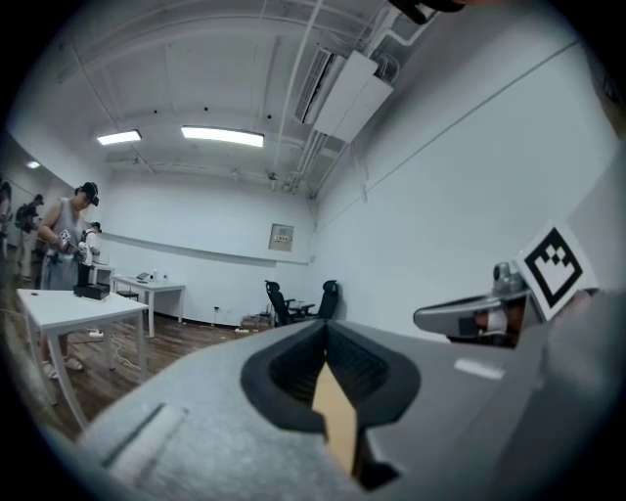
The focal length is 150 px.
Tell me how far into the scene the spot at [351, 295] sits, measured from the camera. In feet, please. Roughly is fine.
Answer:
5 feet
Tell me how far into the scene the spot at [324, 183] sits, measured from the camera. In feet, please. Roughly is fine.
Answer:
9 feet
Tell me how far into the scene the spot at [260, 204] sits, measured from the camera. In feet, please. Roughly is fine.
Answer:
10 feet
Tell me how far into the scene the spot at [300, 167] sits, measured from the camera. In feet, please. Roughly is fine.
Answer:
8 feet
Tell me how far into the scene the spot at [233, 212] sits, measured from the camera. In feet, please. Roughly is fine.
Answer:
9 feet
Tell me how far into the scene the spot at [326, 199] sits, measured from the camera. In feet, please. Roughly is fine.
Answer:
9 feet
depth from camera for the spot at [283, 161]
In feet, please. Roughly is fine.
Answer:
8 feet
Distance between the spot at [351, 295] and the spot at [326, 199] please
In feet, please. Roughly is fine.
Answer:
6 feet
